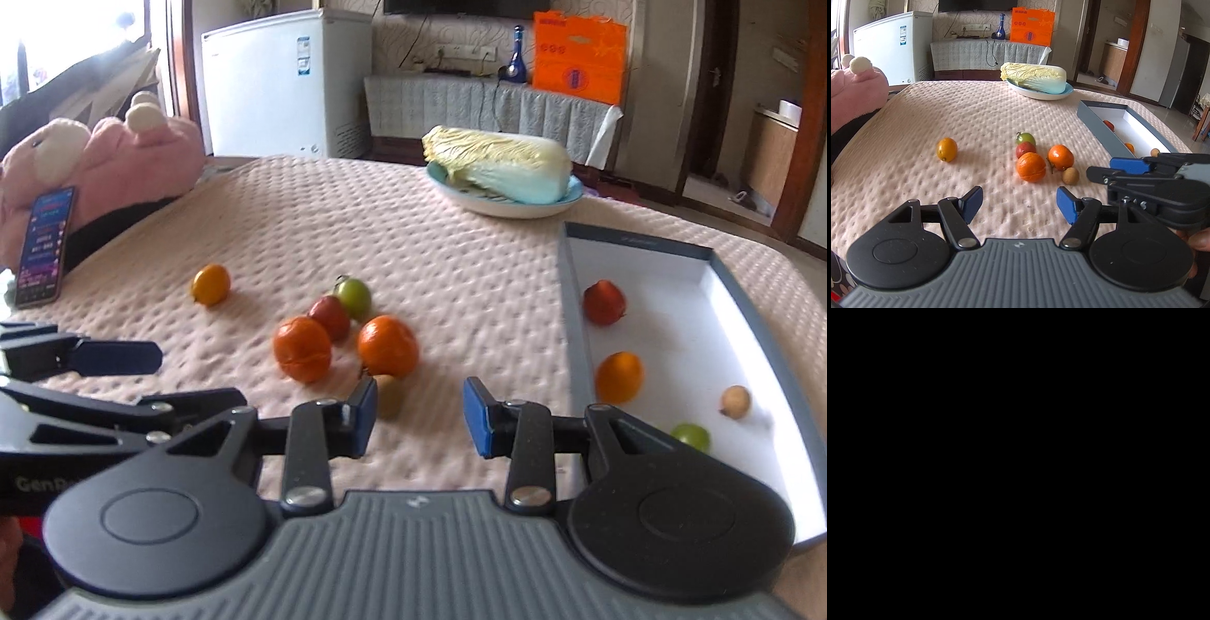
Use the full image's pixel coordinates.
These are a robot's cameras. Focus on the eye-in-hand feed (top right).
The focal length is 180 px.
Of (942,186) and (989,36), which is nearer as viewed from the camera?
(942,186)

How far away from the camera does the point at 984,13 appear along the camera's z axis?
1.575 metres

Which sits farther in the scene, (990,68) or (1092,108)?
(990,68)

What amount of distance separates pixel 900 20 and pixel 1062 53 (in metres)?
1.866

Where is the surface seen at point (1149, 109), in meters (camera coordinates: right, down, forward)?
(2.070, -0.619, 2.219)

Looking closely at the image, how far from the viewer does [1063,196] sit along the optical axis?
124 millimetres

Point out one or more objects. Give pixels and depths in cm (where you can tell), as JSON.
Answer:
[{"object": "yellow-orange citrus", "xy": [946, 149], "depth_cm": 23.5}, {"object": "small brown longan", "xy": [1070, 176], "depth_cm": 22.9}, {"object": "green tomato", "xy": [1026, 138], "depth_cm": 27.8}, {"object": "napa cabbage", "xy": [1034, 77], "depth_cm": 46.6}, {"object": "pink plush toy", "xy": [857, 87]}, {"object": "blue-rimmed plate", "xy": [1039, 94], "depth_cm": 43.8}]

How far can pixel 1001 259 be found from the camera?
51mm

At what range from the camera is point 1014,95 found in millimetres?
474

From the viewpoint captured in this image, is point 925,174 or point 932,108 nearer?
point 925,174

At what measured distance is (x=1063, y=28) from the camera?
1.725 m

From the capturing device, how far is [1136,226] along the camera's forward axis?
0.200 feet

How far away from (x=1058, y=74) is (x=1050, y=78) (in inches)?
1.04

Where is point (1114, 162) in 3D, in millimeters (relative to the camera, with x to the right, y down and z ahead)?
(121, 18, 203)

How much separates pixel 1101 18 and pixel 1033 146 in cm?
371.1

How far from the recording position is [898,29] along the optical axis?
3.466 feet

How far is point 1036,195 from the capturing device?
0.727 ft

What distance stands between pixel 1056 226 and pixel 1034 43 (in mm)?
1757
